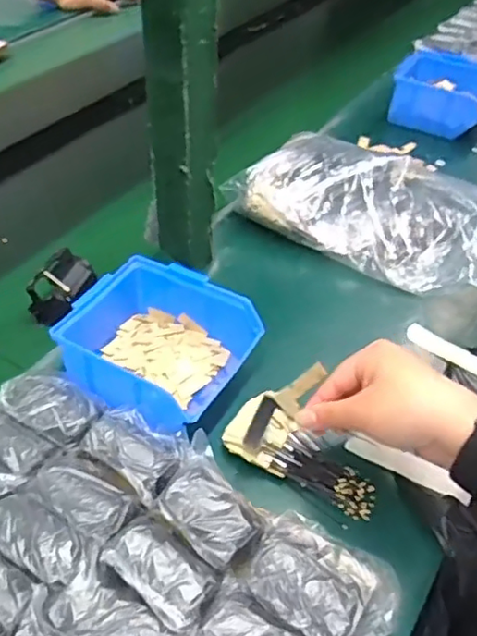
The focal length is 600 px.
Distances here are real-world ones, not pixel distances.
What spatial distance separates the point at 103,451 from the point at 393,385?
201mm

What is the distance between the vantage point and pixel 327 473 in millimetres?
456

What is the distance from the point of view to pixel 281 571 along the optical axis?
1.169 ft

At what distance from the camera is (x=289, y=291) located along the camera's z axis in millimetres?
645

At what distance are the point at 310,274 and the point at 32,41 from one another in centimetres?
81.8

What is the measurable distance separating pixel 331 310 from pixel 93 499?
339mm

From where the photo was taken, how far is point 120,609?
1.079 ft

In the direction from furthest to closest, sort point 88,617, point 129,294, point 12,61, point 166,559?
point 12,61 → point 129,294 → point 166,559 → point 88,617

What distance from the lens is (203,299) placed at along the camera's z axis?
1.754ft

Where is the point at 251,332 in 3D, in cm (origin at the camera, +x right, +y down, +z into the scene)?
(1.1, 1.3, 52.4)

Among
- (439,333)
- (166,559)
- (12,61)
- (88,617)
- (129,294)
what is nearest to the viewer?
(88,617)

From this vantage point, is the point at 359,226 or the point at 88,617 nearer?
the point at 88,617

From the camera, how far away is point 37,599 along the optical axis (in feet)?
1.087

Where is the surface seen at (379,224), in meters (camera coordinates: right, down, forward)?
(0.149, -0.098, 0.668)

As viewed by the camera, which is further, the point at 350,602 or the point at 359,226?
the point at 359,226

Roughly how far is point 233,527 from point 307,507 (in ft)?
0.290

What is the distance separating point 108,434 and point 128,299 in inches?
6.76

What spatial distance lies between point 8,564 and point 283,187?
472mm

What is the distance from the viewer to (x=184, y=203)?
1.889 ft

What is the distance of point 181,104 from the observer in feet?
1.676

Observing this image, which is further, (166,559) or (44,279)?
(44,279)

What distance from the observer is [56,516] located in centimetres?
36.9

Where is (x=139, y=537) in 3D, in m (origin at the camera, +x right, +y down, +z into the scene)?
(-0.062, 0.137, 0.362)
